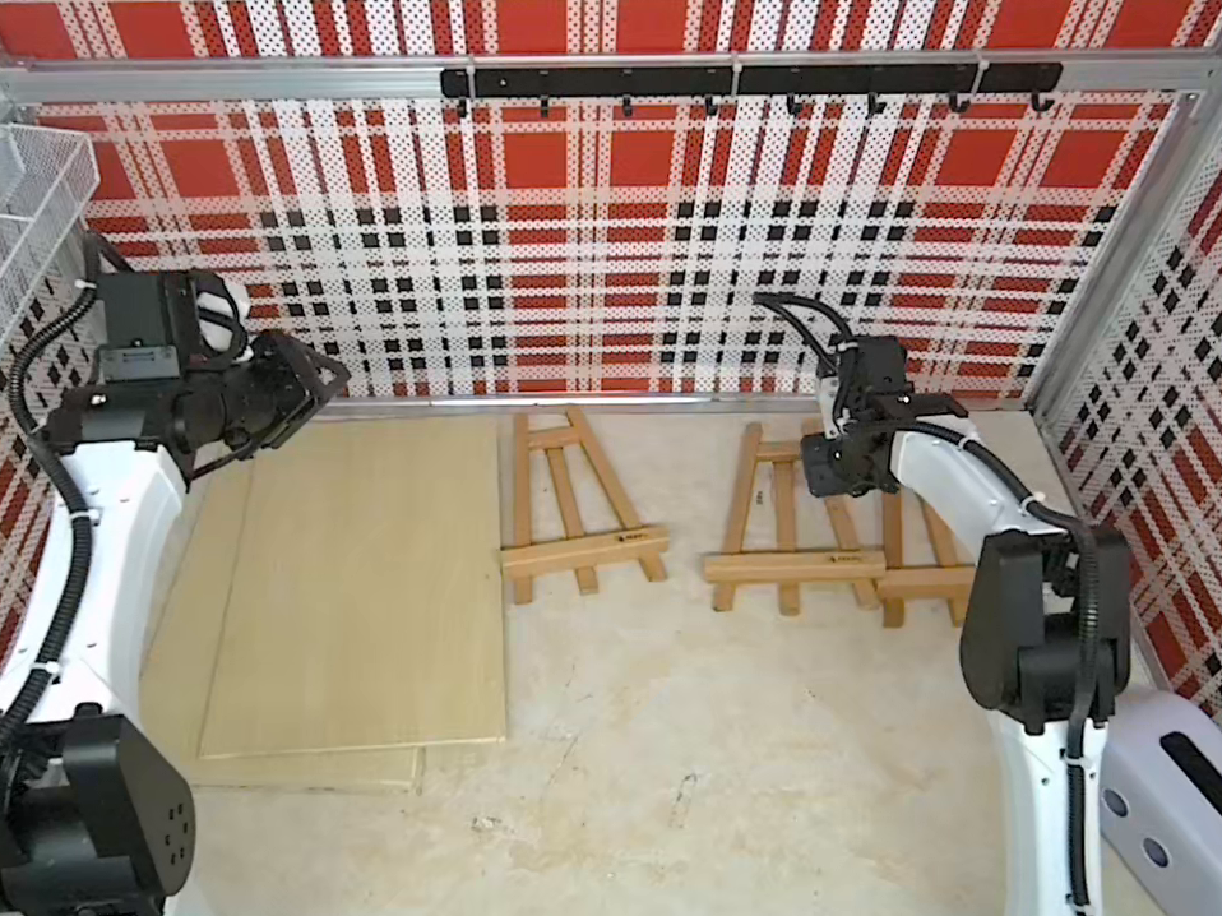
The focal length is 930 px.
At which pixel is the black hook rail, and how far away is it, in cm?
(623, 88), 90.1 cm
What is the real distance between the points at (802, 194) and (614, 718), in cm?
61.5
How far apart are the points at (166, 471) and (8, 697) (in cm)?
16.0
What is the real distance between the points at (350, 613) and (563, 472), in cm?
31.2
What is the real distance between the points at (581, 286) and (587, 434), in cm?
18.4
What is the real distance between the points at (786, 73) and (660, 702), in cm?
63.0
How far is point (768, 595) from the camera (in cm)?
105.4
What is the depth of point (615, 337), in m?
1.231
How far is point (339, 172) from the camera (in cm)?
101.7
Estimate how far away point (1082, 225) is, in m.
1.072
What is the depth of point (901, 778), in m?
0.916
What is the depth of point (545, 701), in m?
0.969
